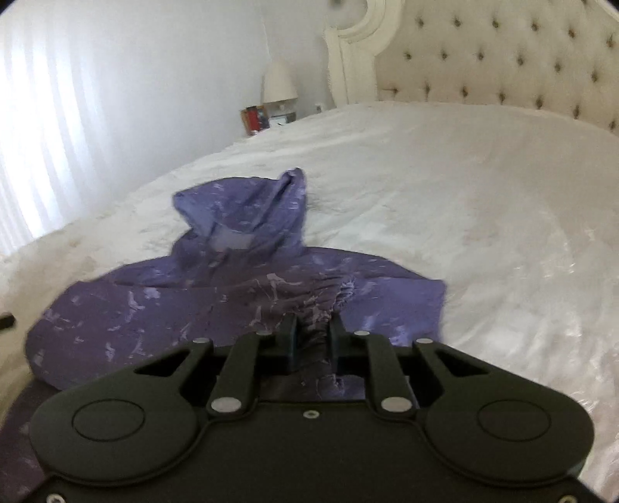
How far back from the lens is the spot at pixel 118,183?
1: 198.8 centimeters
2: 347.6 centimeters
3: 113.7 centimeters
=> 3: 113.7 centimeters
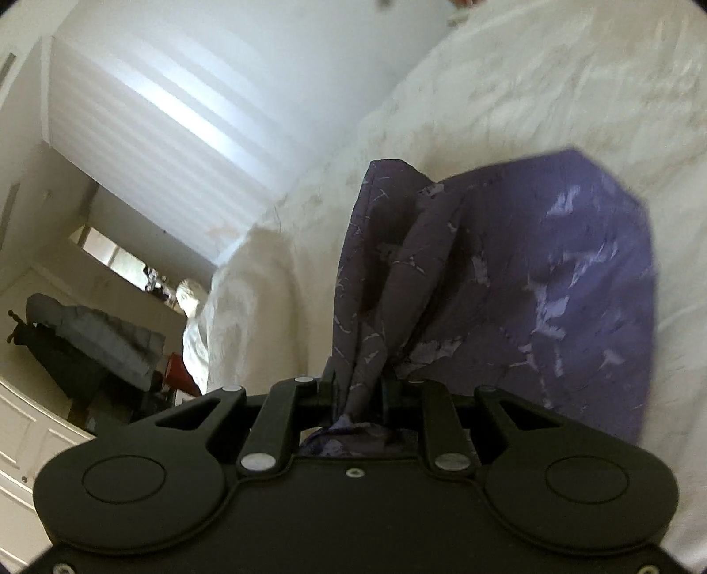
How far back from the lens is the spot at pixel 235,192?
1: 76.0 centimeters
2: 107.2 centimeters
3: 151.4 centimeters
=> 3: 151.4 centimeters
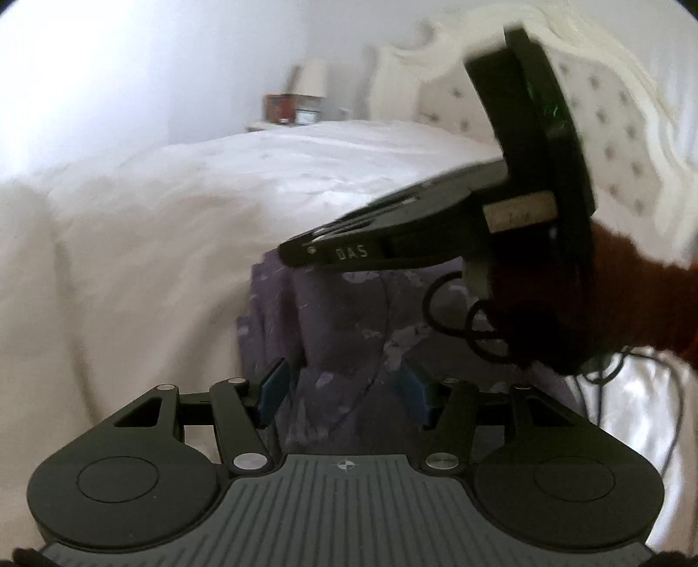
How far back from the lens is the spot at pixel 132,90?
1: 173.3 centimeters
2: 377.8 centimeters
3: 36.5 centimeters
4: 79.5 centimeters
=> 4: 79.5 centimeters
